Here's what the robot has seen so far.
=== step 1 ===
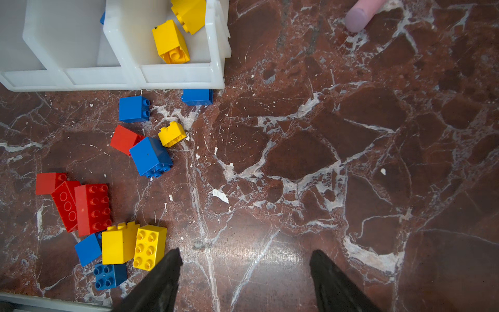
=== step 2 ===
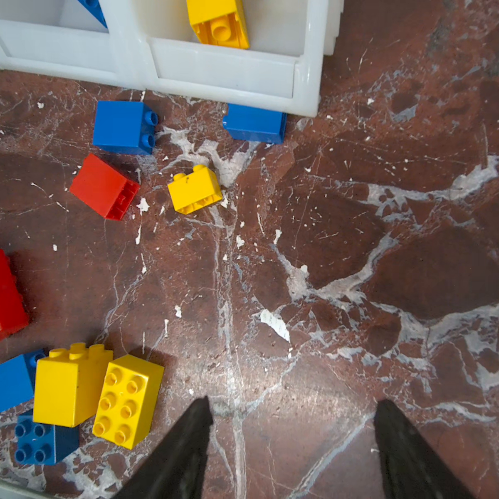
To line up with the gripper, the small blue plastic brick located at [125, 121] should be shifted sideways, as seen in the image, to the right.
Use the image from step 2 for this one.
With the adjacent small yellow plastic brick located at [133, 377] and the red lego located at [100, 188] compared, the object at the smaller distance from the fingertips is the adjacent small yellow plastic brick.
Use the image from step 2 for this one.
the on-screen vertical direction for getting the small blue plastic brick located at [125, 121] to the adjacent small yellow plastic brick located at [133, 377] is down
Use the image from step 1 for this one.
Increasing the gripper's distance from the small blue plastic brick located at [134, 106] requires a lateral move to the right.
